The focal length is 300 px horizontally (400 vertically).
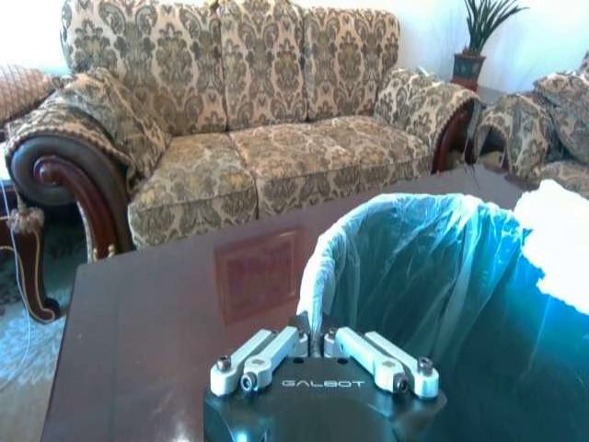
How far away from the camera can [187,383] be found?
0.57 metres

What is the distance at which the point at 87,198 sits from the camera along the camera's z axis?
114.1 centimetres

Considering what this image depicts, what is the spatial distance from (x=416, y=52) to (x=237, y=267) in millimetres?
2523

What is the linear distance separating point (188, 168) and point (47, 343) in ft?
2.65

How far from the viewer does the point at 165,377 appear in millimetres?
580

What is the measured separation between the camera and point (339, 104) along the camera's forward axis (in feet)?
6.72

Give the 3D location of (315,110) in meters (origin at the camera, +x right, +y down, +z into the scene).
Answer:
(0.107, -0.567, 2.003)

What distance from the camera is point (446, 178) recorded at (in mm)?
1385

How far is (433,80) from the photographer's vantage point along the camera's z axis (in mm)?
1938

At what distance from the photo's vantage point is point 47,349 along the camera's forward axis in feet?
4.07

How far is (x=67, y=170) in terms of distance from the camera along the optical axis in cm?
108.3

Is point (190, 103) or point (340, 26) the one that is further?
point (340, 26)

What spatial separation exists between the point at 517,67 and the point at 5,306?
162.69 inches

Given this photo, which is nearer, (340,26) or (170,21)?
(170,21)

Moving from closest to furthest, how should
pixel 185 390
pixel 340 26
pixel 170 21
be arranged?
pixel 185 390
pixel 170 21
pixel 340 26

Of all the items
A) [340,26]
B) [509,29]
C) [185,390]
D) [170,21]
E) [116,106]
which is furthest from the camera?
[509,29]

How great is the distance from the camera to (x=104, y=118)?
122.1cm

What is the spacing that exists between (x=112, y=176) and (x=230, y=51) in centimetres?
90.3

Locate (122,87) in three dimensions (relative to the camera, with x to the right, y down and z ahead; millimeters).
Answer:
(-822, -476, 1389)

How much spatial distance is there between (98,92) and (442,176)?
4.992 feet

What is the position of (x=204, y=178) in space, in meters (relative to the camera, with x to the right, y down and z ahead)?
(-0.420, -0.151, 1.333)

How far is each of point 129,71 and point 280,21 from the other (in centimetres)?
88.5

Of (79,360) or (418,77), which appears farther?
(418,77)
